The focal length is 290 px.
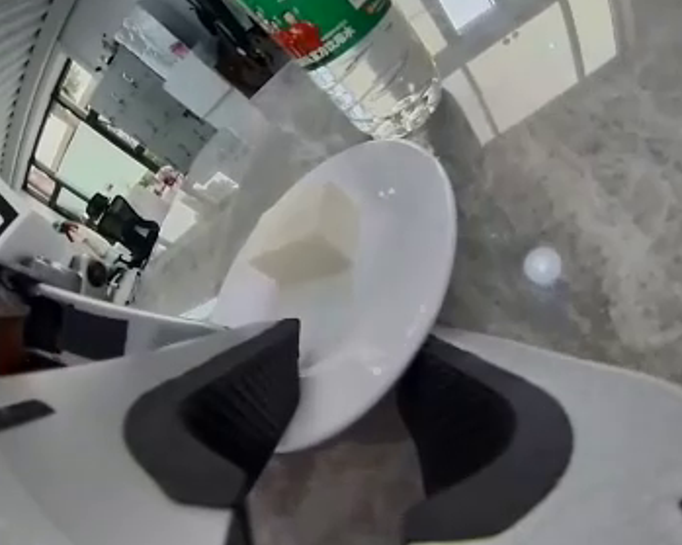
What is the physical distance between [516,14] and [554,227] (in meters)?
0.157

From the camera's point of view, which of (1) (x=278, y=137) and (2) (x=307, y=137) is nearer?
(2) (x=307, y=137)

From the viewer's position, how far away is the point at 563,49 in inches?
3.95

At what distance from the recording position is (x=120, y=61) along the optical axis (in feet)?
6.472

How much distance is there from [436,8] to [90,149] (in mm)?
4929

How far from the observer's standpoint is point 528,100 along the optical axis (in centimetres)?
11.1

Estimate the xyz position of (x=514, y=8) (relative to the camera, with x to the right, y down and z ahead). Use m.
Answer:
(0.123, -0.169, 0.128)

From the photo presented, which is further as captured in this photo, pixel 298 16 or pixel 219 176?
pixel 219 176

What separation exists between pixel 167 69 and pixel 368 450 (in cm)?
322.3

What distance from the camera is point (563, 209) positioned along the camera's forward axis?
9.2 centimetres

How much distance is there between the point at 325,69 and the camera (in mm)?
121

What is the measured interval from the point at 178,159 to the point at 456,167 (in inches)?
146.55

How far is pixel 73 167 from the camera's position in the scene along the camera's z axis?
11.104 ft

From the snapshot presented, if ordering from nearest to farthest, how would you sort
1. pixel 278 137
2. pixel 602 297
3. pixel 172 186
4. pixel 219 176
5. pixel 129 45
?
pixel 602 297 < pixel 278 137 < pixel 219 176 < pixel 129 45 < pixel 172 186

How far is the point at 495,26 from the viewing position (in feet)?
0.447

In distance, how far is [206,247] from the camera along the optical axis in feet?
0.961

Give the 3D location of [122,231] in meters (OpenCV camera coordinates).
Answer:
(-2.405, -0.312, 2.833)
